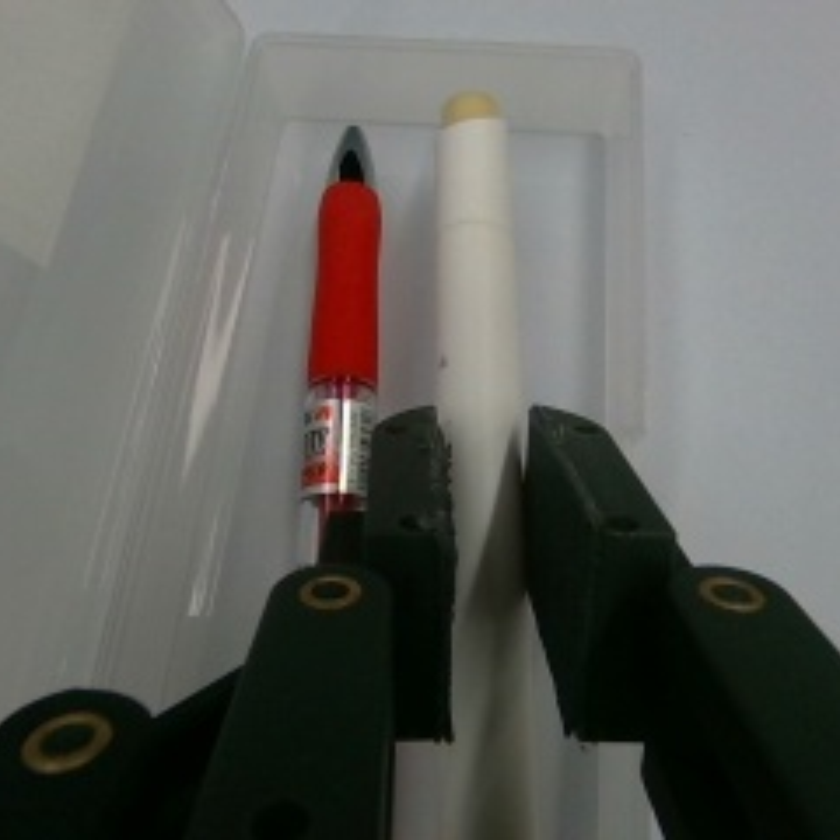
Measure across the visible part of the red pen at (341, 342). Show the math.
Physical span ≈ 1.0 cm
Endpoints: (313, 341), (376, 345)
Span in the image = √((376 − 313)² + (345 − 341)²) = 63 px
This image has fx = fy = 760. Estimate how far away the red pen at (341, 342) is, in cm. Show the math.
Depth = focal length × physical span ÷ span in the image = 760 × 1.0 ÷ 63 = 12.1 cm
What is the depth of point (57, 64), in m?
0.106
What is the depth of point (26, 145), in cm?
10.2
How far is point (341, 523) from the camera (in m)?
0.093
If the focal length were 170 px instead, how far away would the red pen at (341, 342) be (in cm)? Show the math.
Depth = focal length × physical span ÷ span in the image = 170 × 1.0 ÷ 63 = 2.7 cm
